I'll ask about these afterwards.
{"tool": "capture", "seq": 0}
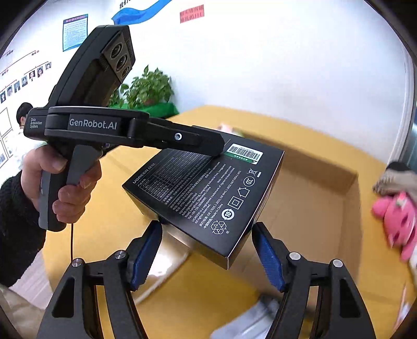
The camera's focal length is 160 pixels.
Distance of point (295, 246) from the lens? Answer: 26.6cm
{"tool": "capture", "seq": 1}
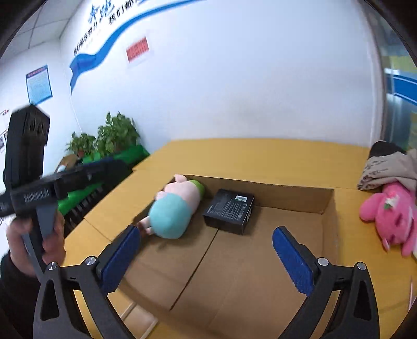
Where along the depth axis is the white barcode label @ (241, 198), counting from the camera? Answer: 39.4cm
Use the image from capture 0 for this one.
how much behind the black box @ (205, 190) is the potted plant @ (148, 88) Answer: 97.3cm
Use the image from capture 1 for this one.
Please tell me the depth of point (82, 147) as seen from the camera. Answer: 169.6cm
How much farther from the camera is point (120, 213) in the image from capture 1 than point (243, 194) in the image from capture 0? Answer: 40.8cm
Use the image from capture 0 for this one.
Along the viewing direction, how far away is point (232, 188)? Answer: 11.5cm
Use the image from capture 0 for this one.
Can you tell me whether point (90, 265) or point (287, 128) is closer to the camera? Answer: point (90, 265)
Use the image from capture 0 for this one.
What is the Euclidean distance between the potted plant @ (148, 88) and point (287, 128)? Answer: 107.1cm
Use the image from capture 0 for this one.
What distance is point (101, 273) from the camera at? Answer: 6.1cm
